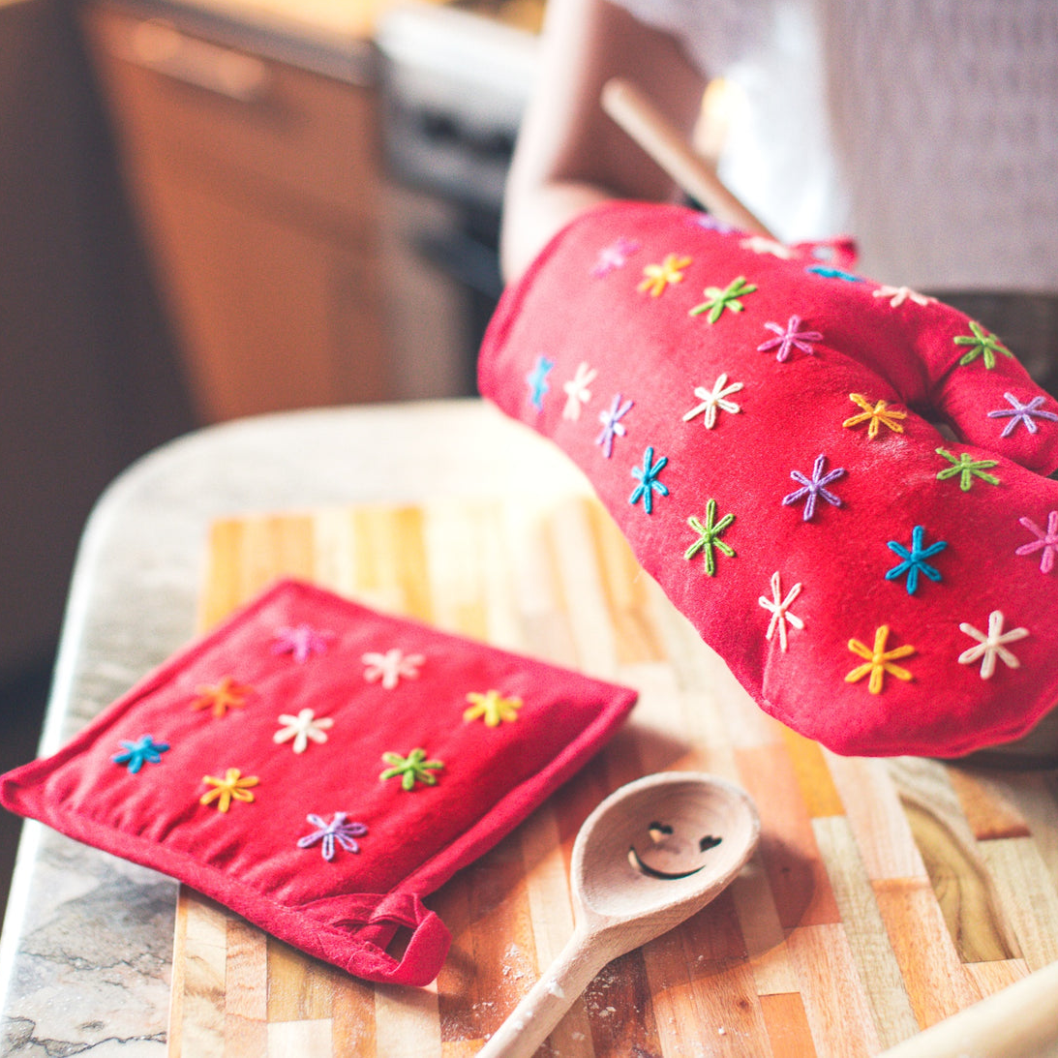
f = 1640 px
<question>How far is the red oven mitt at x=816, y=476 from the wooden spoon at x=676, y=155?
A. 378 mm
B. 233 mm</question>
<answer>B.</answer>
<question>Is the cabinet handle at x=194, y=61 farther from the camera than the surface at x=355, y=446, or is it the other way around?
A. the cabinet handle at x=194, y=61
B. the surface at x=355, y=446</question>
<answer>A.</answer>
<question>Along the viewing direction, how far away is the red oven mitt at x=816, y=476?
A. 555 mm
B. 1096 mm</question>
<answer>A.</answer>
<question>For the surface at x=461, y=866 and the wooden spoon at x=676, y=155, which is farther from the camera?
A. the wooden spoon at x=676, y=155
B. the surface at x=461, y=866</question>
<answer>A.</answer>
<question>Distance from the surface at x=355, y=446 to the cabinet handle at x=194, y=61?
A. 788 mm
B. 189 mm
C. 92 mm
D. 386 mm</question>
<answer>A.</answer>
